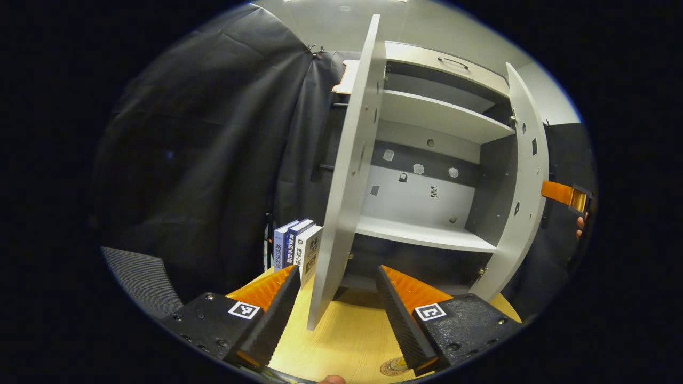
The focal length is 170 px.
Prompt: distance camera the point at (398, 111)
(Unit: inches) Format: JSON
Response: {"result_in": 20.3}

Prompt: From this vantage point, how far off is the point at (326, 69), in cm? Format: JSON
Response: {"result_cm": 73.9}

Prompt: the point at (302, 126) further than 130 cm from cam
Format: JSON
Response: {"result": false}

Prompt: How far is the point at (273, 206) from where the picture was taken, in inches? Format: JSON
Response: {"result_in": 30.5}

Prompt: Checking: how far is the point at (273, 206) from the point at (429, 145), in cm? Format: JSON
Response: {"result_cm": 76.6}

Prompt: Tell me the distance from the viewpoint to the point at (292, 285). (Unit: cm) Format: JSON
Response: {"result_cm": 11.1}

